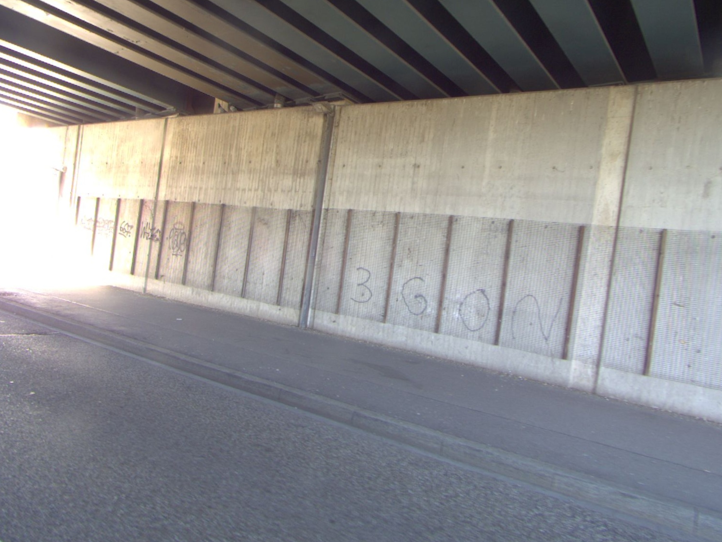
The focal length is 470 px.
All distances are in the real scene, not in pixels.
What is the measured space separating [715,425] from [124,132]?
14788mm

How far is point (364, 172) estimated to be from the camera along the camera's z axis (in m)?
9.32

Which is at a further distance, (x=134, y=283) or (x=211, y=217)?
(x=134, y=283)

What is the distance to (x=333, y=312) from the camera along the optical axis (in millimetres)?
9522

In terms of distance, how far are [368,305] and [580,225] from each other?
12.9 ft

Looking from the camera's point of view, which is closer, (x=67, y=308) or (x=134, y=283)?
(x=67, y=308)

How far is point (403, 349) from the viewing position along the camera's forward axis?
28.3ft

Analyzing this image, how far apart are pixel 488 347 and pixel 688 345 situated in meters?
2.75

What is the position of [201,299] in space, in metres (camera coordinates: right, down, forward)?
(-3.86, 0.66, 11.52)

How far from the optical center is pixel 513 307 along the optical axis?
770 cm

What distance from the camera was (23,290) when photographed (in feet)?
35.6

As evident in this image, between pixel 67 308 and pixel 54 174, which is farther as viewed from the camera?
pixel 54 174

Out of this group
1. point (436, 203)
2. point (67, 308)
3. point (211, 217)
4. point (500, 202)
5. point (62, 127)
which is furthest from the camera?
point (62, 127)

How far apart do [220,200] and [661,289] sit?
9.17 m

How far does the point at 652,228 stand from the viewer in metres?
6.78

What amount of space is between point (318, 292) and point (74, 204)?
9.88 meters

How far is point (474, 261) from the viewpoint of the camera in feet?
26.6

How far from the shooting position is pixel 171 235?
1222 cm

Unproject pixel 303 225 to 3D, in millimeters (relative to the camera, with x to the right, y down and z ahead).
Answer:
(-1212, -924, 10031)

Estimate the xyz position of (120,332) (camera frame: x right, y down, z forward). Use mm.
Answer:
(-3796, 937, 7478)

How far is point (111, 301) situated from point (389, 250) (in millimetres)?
6430

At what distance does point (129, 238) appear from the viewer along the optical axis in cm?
1320

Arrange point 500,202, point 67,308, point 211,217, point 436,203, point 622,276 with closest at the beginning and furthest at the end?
1. point 622,276
2. point 500,202
3. point 436,203
4. point 67,308
5. point 211,217
